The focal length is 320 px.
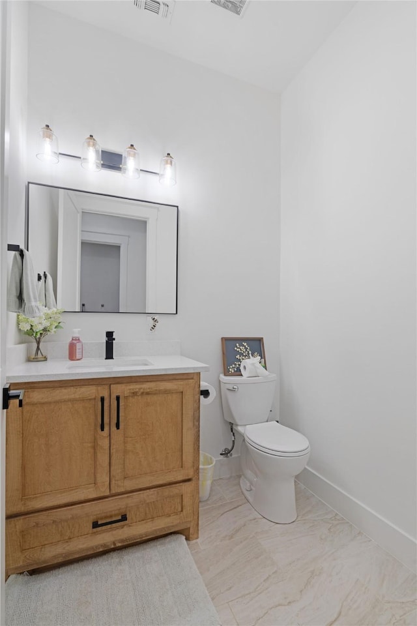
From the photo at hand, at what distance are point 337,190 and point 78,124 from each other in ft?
5.52

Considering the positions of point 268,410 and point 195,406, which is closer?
point 195,406

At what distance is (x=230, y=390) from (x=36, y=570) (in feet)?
4.44

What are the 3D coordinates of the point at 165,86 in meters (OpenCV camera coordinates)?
(-0.30, -1.59, 2.26)

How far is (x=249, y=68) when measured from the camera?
2.38 metres

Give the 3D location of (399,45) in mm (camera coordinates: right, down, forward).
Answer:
(976, -1362, 1642)

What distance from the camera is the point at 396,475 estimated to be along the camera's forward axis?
1.62 m

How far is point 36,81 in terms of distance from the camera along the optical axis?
194 centimetres

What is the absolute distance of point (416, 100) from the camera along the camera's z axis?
5.10 feet

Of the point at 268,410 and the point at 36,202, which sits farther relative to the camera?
the point at 268,410

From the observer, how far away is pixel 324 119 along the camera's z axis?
2.15 meters

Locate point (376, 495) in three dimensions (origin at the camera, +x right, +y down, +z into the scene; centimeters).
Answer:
(90, 97, 171)

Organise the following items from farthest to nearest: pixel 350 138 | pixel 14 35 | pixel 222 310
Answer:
pixel 222 310 > pixel 350 138 > pixel 14 35

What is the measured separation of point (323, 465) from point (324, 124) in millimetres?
2253

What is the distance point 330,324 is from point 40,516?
185cm

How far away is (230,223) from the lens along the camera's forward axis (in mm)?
2438

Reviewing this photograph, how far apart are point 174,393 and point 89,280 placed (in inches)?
36.2

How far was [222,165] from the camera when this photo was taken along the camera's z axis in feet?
7.92

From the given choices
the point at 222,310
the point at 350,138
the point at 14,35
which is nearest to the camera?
the point at 14,35

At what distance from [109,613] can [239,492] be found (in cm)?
108

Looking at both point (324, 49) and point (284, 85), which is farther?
point (284, 85)

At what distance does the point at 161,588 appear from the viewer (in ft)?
4.51

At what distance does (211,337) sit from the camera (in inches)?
93.3
